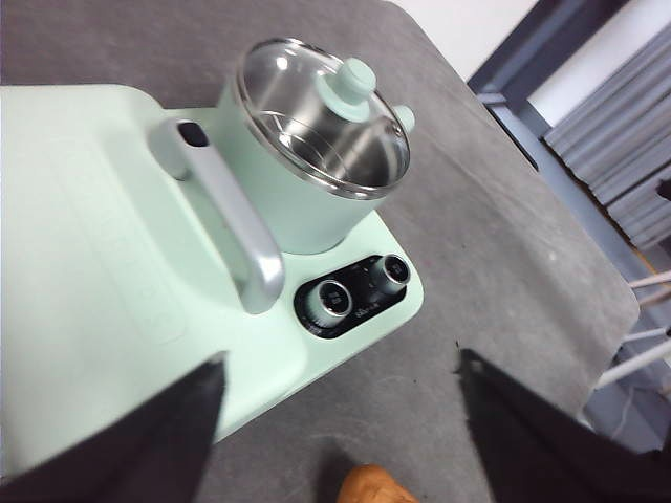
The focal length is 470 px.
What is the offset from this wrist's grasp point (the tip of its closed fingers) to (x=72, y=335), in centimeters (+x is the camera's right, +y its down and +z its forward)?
(-13.8, 1.3, 12.0)

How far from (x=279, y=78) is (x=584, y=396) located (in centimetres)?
52.9

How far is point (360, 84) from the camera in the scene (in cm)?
34.6

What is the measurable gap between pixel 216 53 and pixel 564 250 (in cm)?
61.7

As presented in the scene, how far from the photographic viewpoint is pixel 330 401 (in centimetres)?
40.7

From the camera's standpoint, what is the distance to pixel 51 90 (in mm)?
320

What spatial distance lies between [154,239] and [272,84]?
152mm

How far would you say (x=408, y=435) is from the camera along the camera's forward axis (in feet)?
1.414

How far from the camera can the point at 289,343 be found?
0.309 meters

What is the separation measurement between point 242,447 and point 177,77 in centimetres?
39.1

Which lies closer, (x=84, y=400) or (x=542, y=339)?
(x=84, y=400)

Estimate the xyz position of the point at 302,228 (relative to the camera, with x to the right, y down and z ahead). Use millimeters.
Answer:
(-32, -18, 371)

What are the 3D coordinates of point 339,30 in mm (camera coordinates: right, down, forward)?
(-7, -372, 802)

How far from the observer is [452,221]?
668mm

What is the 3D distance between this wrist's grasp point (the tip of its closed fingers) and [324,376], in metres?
0.305

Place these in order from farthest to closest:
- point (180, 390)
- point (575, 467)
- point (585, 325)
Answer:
1. point (585, 325)
2. point (180, 390)
3. point (575, 467)

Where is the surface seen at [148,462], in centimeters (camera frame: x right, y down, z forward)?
(-3.4, 3.7, 8.3)

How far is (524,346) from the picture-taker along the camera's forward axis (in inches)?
23.51

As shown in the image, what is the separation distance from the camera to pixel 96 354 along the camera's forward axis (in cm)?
24.4

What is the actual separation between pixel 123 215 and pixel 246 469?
196 millimetres

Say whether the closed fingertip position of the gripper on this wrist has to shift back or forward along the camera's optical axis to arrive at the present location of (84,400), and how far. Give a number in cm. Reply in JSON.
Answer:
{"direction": "forward", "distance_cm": 10.7}

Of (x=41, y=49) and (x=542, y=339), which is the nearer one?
(x=41, y=49)

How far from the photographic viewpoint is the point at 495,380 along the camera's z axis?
0.328ft

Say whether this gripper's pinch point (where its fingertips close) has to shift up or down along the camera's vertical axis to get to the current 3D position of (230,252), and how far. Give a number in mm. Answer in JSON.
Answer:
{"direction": "up", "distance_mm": 30}

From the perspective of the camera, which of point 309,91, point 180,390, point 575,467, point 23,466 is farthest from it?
point 309,91

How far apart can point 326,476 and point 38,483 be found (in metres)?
0.331

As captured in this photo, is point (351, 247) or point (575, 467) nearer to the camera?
point (575, 467)
